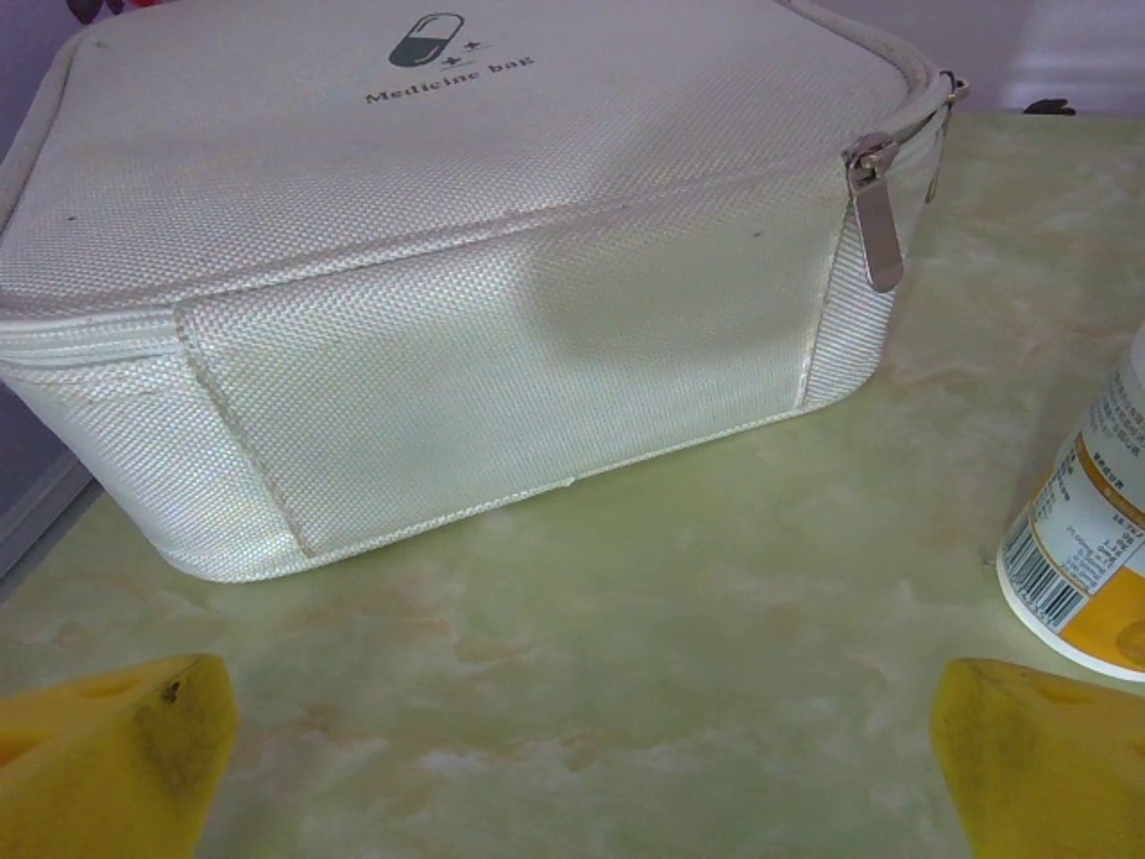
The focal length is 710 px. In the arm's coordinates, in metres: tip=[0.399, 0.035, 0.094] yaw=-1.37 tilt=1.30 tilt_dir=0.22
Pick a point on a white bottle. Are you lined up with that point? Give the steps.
White bottle: at (1070, 555)
Spot straight below the gripper: (601, 831)
Gap right in the picture: about 0.108 m
Gap up in the picture: about 0.047 m
Picture right, in the arm's axes = (cos(yaw), sin(yaw)) = (cos(-1.37), sin(-1.37)) = (0.199, -0.980)
Picture up, in the arm's axes = (-sin(yaw), cos(yaw)) = (0.980, 0.199)
Move = gap right * picture right + gap up * picture up = 0.108 * (0.199, -0.980) + 0.047 * (0.980, 0.199) = (0.068, -0.096) m
Goal = tip + move = (0.399, 0.035) + (0.068, -0.096) = (0.467, -0.061) m
Distance to move = sqrt(0.068^2 + (-0.096)^2) = 0.118 m
Lined up (within 0.02 m)? 0.118 >= 0.02, so no
